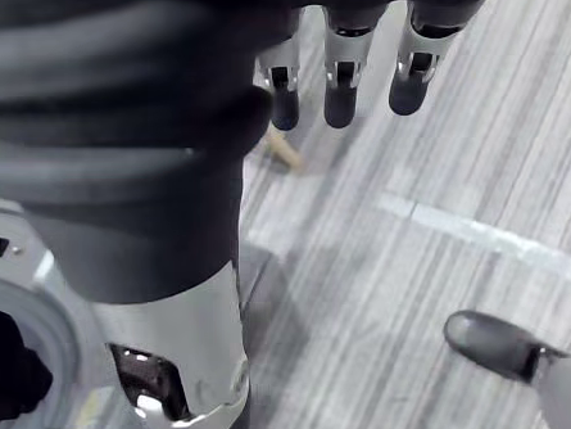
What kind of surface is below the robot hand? It is a flat, light grey surface with a streaked look.
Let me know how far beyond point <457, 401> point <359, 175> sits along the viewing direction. 5.7 inches.
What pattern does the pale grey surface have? It has thin streaky stripes in shades of grey.
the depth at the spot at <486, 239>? 22.3 inches.
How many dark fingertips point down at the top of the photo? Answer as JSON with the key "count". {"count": 3}
